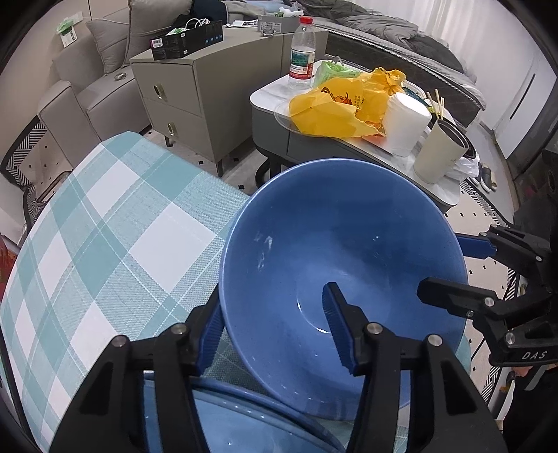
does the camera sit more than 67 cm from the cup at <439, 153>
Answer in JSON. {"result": false}
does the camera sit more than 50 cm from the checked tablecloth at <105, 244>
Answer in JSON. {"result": false}
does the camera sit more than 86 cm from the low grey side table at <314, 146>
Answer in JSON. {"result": false}
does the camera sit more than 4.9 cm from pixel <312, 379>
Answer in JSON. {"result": true}
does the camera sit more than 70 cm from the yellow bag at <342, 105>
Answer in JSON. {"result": false}
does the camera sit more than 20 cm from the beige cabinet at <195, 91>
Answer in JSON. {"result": true}
